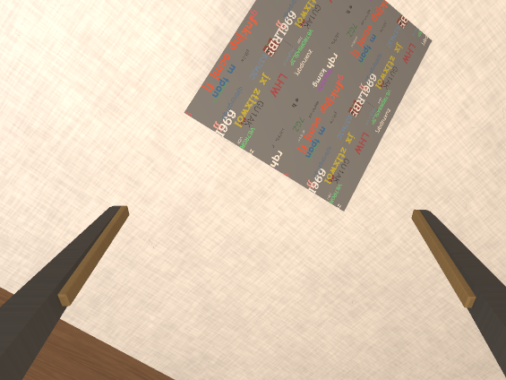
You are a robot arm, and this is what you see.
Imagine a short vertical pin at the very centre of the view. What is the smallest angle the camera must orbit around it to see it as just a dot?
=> 24°.
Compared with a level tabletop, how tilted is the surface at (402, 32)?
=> 26°.
